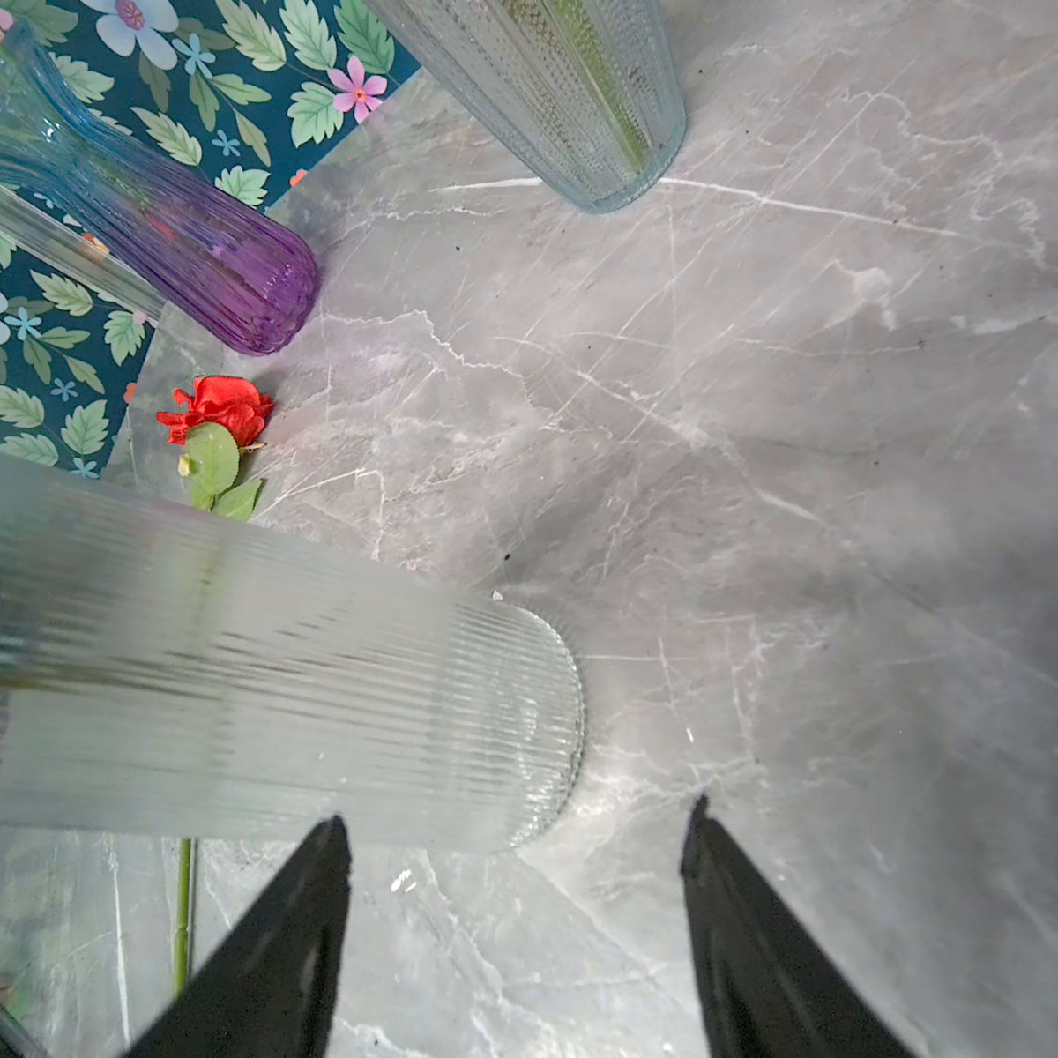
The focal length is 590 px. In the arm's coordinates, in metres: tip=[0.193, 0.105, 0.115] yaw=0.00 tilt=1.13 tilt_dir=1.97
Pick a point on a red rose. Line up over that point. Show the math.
Red rose: pixel (227, 402)
Going straight down, the gripper lands at: (748, 856)
Offset right in the picture ≈ -0.317 m
Offset up in the picture ≈ 0.289 m
Picture right, in the arm's axes = (cos(yaw), sin(yaw)) = (cos(0.00), sin(0.00)) = (1.000, 0.000)
Picture up, in the arm's axes = (-sin(yaw), cos(yaw)) = (0.000, 1.000)
Move = offset right × picture right + offset up × picture up = -0.317 × (1.000, 0.000) + 0.289 × (0.000, 1.000) = (-0.317, 0.289) m
Target = tip + move = (0.193, 0.105) + (-0.317, 0.289) = (-0.124, 0.394) m
Distance to move = √((-0.317)² + 0.289²) = 0.429 m
Lined up before the move (within 0.02 m)? 0.429 ≥ 0.02, so no
